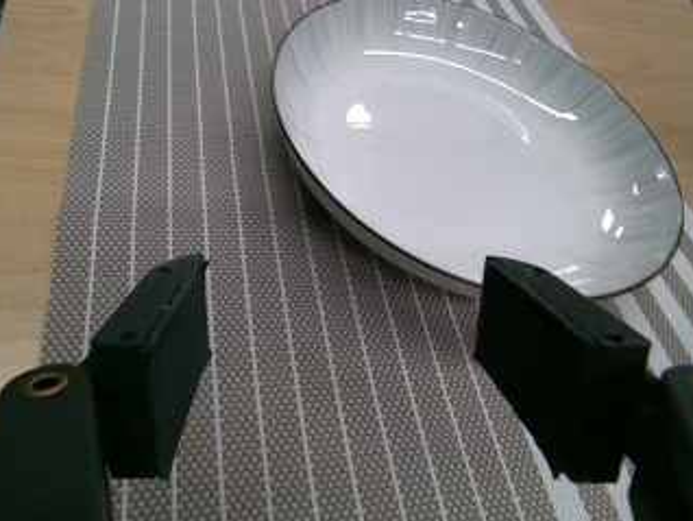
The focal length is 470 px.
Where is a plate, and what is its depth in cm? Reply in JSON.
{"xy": [471, 149], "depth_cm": 23.5}
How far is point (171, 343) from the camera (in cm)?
7.5
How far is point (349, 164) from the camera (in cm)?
20.6
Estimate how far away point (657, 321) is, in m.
0.199
